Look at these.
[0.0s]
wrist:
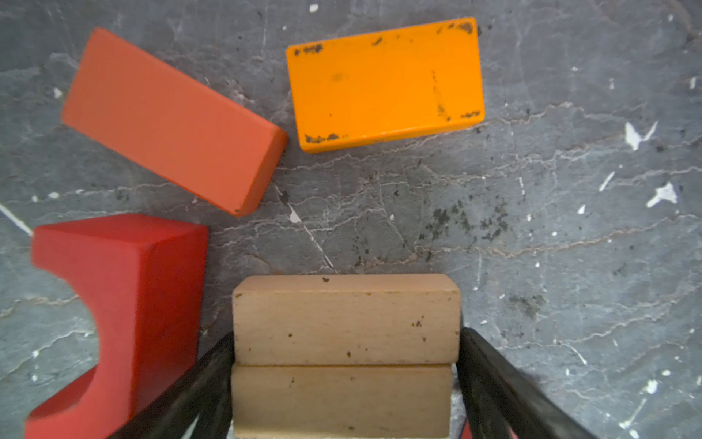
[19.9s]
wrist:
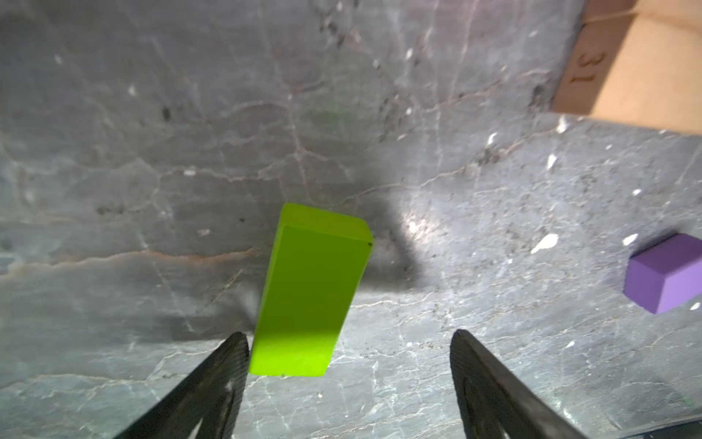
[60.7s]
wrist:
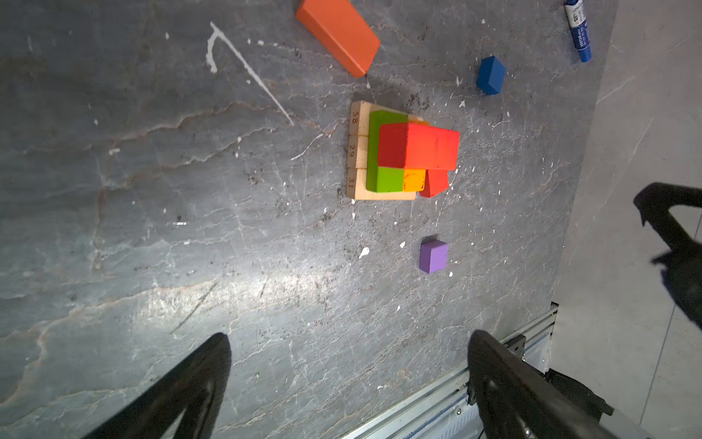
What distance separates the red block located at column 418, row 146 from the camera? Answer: 17.4 centimeters.
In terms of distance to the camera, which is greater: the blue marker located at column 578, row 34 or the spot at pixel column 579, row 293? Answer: The spot at pixel column 579, row 293.
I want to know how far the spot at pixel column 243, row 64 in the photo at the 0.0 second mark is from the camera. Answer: 8.7 centimeters.
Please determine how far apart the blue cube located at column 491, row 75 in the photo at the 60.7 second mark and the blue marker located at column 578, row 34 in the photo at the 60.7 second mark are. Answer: 28.3 centimeters.
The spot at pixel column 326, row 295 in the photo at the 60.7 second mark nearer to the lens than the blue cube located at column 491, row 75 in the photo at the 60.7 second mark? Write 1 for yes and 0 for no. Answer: 1
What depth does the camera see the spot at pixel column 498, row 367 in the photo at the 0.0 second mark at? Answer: 7.1 centimeters.
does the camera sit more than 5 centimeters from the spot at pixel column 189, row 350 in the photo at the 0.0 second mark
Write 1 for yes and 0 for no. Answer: 1
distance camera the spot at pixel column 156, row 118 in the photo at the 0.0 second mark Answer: 7.4 centimeters.
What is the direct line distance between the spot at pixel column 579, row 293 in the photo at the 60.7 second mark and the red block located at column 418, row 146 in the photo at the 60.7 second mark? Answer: 72.5 centimeters.
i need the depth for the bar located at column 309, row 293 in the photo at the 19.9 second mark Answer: 8.1 centimeters.
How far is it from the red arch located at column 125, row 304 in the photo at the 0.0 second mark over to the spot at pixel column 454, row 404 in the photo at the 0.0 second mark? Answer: 11.8 centimeters.
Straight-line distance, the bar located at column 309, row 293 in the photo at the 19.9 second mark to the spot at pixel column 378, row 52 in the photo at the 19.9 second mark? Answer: 7.2 centimeters.
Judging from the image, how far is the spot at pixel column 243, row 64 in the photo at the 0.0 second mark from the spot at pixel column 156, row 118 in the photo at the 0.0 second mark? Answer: 3.3 centimeters.
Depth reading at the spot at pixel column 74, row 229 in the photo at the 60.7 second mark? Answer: 12.7 centimeters.
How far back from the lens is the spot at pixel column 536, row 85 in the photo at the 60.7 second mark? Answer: 38.1 centimeters.
